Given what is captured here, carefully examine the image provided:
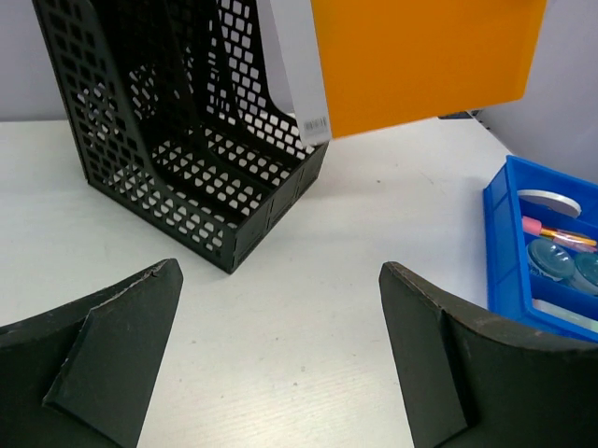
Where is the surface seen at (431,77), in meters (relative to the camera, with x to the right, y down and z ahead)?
(0.142, -0.154, 0.373)

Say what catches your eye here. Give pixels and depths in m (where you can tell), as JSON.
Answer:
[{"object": "tray", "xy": [500, 233], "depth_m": 0.571}, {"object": "white sheet", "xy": [294, 65], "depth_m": 0.355}, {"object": "folder", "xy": [420, 56], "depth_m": 0.360}, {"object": "rack", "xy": [187, 140]}]

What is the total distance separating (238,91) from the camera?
610 millimetres

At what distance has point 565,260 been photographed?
0.506 metres

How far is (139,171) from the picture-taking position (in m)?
0.451

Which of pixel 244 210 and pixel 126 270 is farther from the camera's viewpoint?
pixel 244 210

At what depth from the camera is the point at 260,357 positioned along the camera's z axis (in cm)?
41.4

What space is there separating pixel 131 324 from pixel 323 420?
13.30 inches

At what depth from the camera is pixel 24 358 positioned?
0.066 meters

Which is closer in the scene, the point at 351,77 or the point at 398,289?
the point at 398,289

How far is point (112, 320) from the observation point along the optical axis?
9.6 cm

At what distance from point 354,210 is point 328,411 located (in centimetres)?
31.5

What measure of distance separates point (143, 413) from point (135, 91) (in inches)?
19.31

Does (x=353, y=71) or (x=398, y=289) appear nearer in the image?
(x=398, y=289)

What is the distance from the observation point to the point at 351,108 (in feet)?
1.273

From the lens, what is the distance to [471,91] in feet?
1.255

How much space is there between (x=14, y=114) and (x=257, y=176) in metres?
0.397

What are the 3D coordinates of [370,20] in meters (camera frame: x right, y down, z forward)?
(0.073, -0.193, 0.337)
